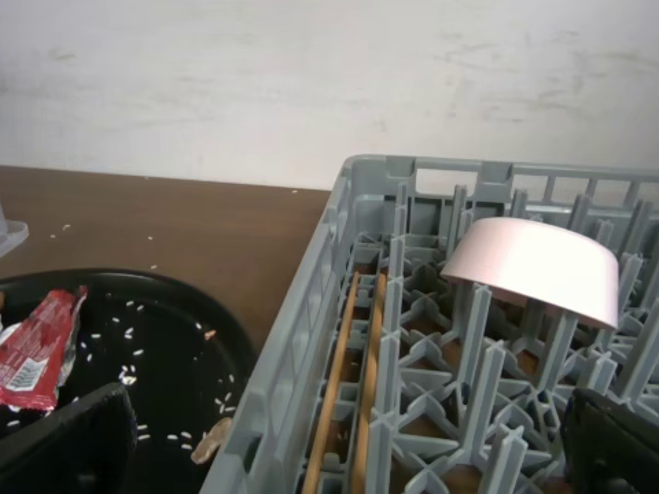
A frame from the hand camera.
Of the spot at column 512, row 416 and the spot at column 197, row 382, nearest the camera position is the spot at column 512, row 416.
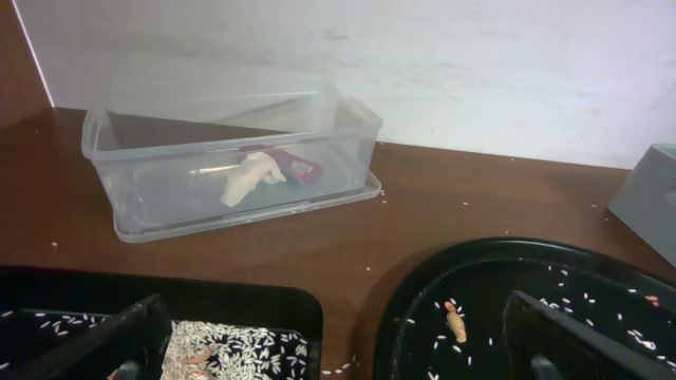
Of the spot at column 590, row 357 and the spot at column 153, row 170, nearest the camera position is the spot at column 590, row 357.
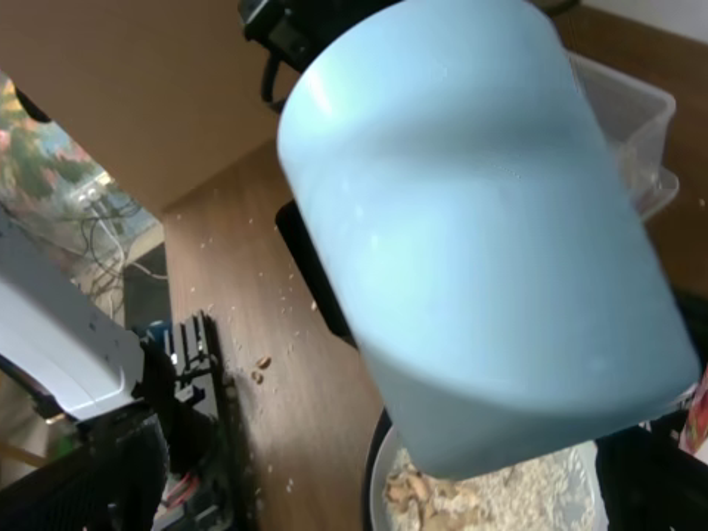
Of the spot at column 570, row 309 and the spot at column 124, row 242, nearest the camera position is the spot at column 570, row 309.
